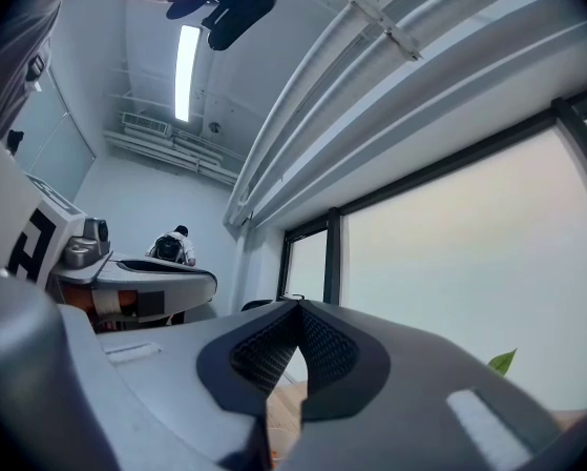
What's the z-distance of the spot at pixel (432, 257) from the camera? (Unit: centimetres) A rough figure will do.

64 cm

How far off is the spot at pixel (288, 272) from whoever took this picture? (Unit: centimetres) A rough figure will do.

188 cm

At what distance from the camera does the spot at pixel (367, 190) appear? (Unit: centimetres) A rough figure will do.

101 cm

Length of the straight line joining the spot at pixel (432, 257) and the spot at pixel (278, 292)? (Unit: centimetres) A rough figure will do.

159 cm

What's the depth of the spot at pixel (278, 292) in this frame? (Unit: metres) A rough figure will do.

1.84 m

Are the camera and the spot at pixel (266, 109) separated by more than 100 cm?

yes

